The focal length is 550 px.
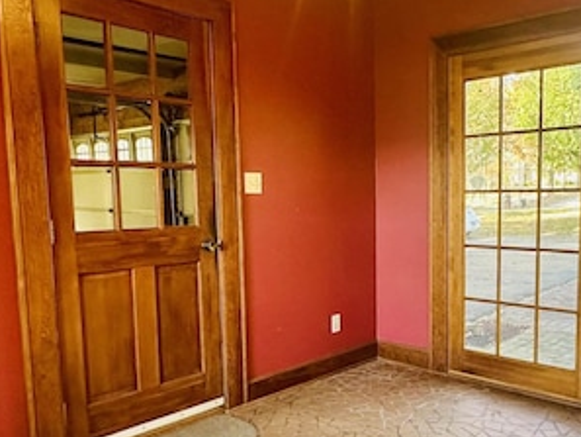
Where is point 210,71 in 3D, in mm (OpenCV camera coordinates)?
(-407, -800, 3194)

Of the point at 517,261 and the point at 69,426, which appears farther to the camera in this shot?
the point at 517,261

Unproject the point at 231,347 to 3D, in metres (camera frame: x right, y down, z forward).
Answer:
(-0.31, 0.76, 3.26)

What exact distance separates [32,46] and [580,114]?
2.72m

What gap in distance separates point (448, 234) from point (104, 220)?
2086 millimetres

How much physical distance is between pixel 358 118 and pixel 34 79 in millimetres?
2062

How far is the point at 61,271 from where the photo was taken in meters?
2.69

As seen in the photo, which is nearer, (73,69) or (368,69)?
(73,69)

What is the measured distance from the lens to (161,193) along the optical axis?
3041mm

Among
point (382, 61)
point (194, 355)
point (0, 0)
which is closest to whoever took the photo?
point (0, 0)

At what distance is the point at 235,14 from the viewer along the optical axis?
3287mm

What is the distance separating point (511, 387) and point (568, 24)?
2181 mm

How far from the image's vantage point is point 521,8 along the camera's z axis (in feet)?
10.2

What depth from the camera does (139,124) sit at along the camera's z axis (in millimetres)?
2965

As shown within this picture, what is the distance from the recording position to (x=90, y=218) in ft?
9.25

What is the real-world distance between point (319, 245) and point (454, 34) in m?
1.63

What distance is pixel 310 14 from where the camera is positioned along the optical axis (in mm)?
3630

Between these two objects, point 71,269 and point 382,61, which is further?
point 382,61

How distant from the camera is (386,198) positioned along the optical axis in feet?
13.0

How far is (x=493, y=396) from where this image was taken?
3.15 metres

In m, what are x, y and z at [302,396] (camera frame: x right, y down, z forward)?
(0.10, 1.11, 3.37)

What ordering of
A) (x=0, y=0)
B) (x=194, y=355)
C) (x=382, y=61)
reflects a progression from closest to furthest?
(x=0, y=0)
(x=194, y=355)
(x=382, y=61)

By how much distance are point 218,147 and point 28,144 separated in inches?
37.3
